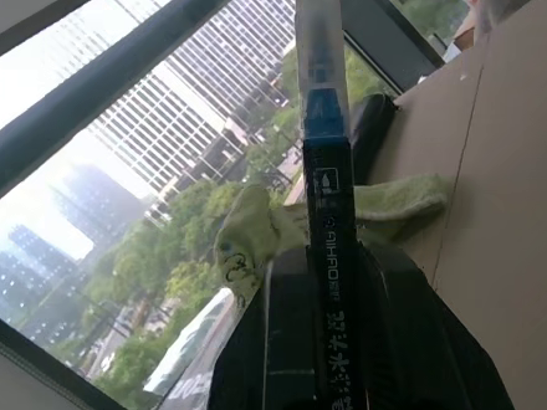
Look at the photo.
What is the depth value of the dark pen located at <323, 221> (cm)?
8.5
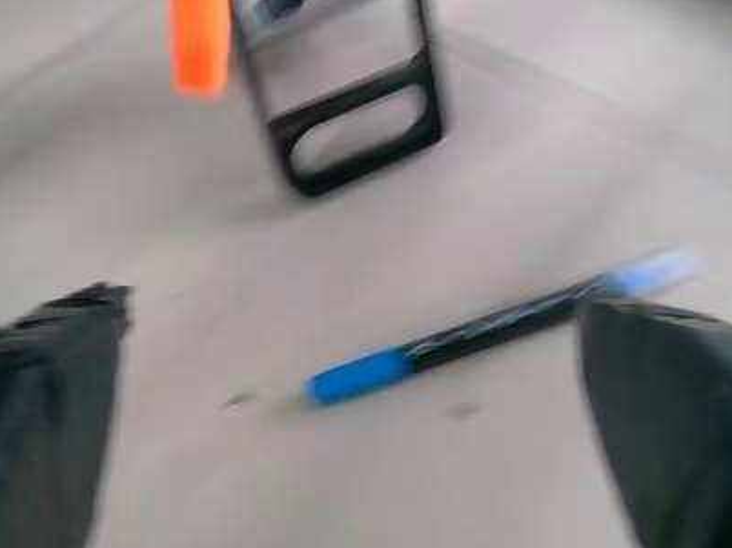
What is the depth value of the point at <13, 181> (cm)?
29.3
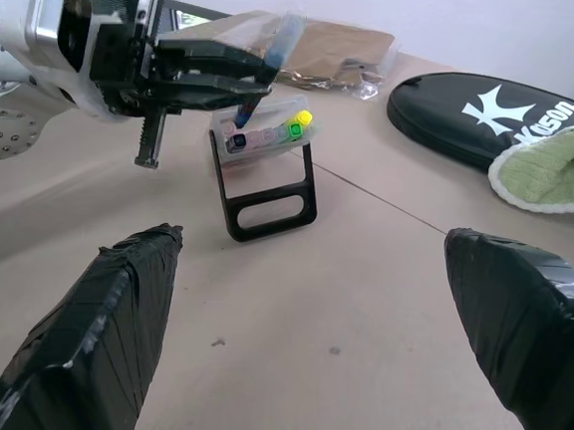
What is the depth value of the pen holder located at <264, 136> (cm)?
27.7
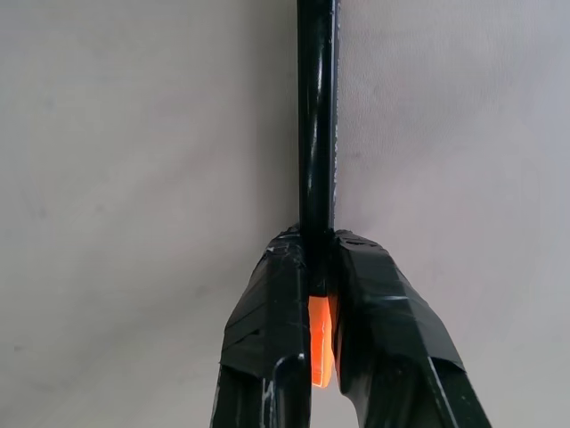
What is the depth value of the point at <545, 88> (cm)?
9.4
